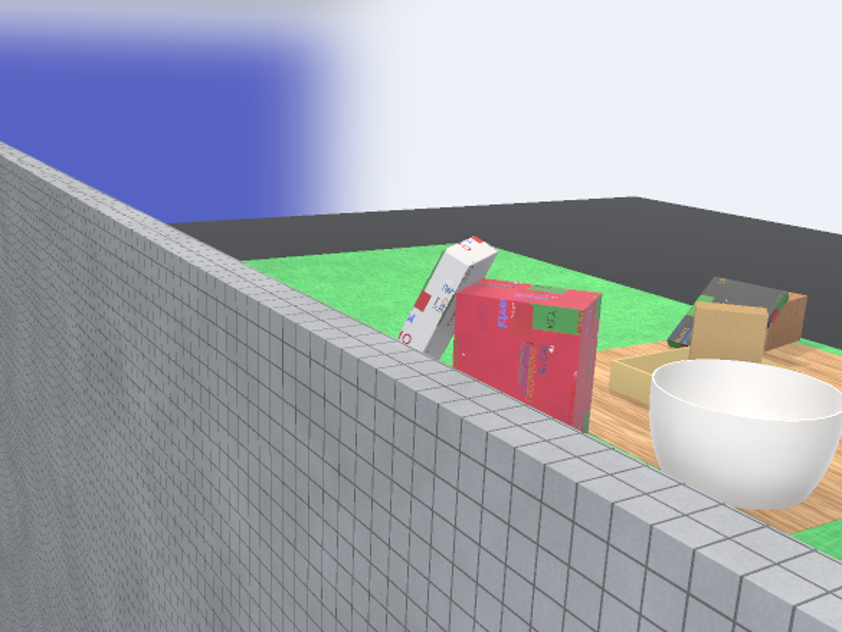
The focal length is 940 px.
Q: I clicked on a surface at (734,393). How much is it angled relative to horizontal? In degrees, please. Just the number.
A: 84
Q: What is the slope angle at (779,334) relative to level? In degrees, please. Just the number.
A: 90
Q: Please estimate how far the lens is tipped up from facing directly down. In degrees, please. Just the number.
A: 75
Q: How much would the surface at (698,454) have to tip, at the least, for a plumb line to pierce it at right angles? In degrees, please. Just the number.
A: 81
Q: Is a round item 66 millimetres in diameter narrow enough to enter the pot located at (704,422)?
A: yes
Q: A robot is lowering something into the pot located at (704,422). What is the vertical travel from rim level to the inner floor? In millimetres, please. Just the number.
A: 66
